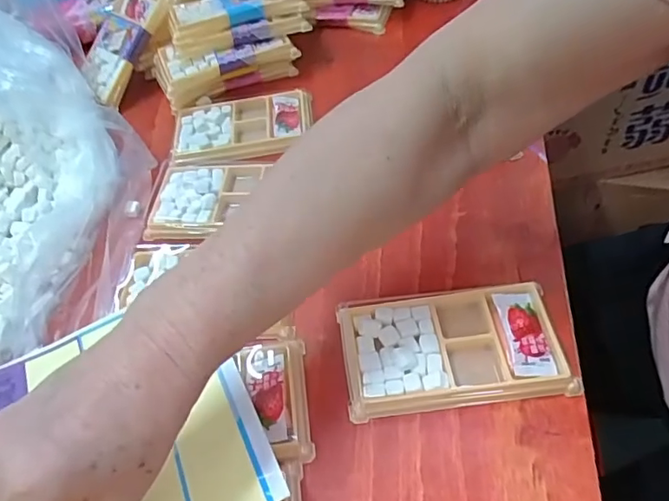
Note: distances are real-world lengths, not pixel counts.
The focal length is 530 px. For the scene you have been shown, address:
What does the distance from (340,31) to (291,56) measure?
0.300 feet

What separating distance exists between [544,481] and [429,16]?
497 mm

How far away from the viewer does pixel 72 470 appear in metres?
0.21

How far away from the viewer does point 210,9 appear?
0.52 m

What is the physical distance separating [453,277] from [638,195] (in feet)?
2.39

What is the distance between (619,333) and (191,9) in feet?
1.75

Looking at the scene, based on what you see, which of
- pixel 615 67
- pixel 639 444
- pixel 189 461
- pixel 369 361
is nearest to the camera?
pixel 615 67

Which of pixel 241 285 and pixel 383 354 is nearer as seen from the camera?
pixel 241 285

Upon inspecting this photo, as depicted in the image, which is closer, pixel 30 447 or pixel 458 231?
pixel 30 447

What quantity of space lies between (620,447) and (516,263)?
25.0cm

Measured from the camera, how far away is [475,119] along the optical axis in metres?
0.29

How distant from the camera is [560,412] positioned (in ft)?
1.05

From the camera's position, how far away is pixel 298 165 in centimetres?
27.0

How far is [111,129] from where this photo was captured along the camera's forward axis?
18.58 inches

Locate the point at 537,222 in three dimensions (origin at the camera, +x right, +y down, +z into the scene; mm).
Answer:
(153, -21, 409)

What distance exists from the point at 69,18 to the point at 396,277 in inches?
20.69

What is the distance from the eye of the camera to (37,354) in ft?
1.17

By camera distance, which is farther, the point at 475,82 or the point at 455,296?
the point at 455,296

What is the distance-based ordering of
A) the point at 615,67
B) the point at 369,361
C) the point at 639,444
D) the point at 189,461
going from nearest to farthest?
the point at 615,67 → the point at 189,461 → the point at 369,361 → the point at 639,444

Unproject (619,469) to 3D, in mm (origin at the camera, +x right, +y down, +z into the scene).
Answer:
(260, 200, 498)

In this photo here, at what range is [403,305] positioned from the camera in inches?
14.30

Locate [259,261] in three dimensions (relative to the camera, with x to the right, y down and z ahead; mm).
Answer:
(-37, 5, 257)

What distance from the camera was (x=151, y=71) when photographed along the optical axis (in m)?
0.57
